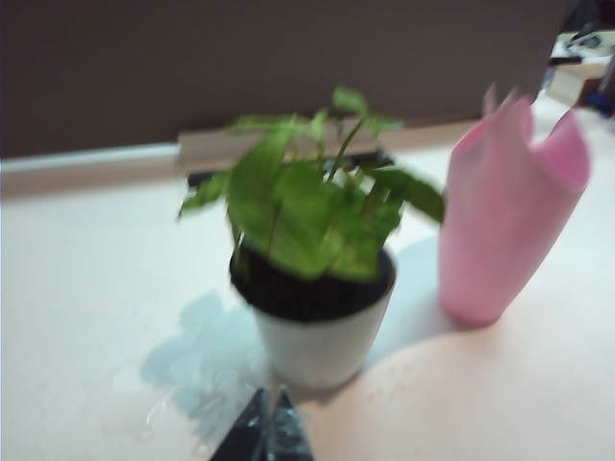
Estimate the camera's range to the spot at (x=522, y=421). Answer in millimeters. Approximately 393 millimeters.
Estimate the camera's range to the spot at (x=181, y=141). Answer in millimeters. Approximately 752 millimeters.
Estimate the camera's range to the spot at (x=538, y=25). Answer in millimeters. Approximately 890 millimeters.
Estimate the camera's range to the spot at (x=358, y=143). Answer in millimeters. Approximately 866 millimeters.
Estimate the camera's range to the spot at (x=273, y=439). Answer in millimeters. Approximately 83 millimeters.
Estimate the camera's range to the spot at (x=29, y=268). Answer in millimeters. Approximately 534 millimeters.
